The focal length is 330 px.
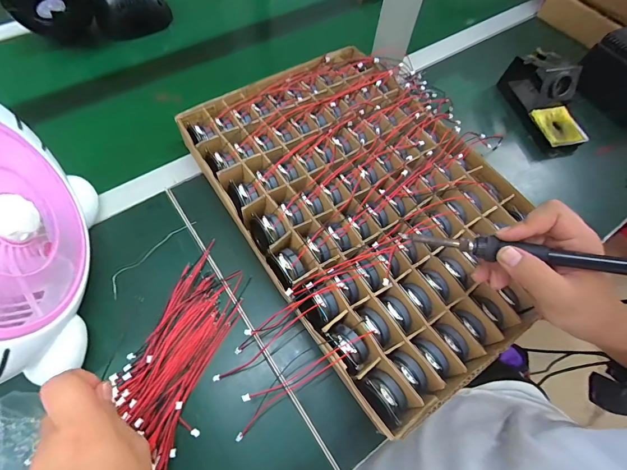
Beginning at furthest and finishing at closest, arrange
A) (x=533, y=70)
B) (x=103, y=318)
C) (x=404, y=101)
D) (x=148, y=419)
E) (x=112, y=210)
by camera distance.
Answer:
(x=533, y=70) → (x=404, y=101) → (x=112, y=210) → (x=103, y=318) → (x=148, y=419)

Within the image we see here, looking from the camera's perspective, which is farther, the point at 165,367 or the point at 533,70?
the point at 533,70

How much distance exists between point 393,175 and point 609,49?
20.18 inches

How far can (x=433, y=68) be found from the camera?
967 mm

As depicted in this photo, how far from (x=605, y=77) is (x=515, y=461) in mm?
674

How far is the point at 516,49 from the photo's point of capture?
2.584 ft

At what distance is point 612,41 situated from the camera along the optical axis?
577mm

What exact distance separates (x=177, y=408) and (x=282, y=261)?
180 mm

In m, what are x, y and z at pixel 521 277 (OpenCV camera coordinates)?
(0.168, 0.035, 0.262)

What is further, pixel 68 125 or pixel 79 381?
pixel 68 125

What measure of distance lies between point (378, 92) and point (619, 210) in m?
0.477

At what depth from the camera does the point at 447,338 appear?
334 millimetres

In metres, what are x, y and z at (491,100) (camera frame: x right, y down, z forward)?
(0.323, -0.244, 0.591)

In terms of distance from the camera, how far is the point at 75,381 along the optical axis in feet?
0.767

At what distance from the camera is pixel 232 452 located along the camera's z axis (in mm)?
326

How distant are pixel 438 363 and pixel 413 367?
0.086 feet

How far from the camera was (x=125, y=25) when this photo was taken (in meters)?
0.586

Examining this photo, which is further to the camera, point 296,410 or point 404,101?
point 404,101

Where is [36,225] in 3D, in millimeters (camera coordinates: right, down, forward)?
(-238, -8, 279)

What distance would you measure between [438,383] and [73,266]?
40.0 cm

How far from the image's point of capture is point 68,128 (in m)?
0.489

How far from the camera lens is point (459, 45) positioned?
34.27 inches

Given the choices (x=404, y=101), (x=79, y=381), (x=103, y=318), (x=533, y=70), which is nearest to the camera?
(x=79, y=381)
